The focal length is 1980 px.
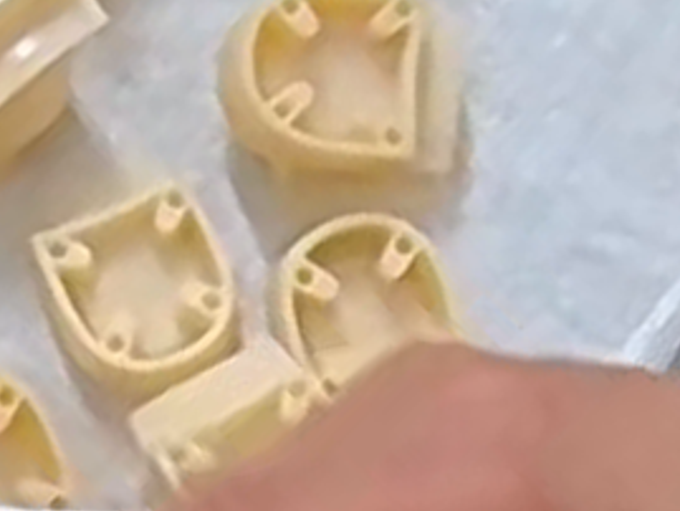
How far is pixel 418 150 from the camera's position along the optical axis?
519 millimetres

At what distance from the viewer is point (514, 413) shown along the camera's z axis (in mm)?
228

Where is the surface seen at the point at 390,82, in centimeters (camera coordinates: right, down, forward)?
(1.3, -4.5, 52.2)

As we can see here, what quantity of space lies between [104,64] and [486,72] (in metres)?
0.11

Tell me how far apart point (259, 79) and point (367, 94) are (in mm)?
29

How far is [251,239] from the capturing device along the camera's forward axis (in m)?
0.54

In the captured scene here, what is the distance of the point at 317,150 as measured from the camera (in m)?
0.52

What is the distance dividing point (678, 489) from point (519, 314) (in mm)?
315

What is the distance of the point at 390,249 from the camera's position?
52.5cm

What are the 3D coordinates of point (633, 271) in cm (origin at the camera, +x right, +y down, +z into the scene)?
(7.8, 0.4, 54.3)

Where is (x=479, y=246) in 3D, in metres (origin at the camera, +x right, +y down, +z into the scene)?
(0.038, -0.002, 0.551)

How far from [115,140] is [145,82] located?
0.062ft

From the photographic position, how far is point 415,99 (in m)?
0.52

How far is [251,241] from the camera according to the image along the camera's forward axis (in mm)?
541

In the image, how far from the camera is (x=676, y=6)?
1.864ft

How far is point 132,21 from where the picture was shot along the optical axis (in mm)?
549

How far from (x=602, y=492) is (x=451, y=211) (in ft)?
1.07
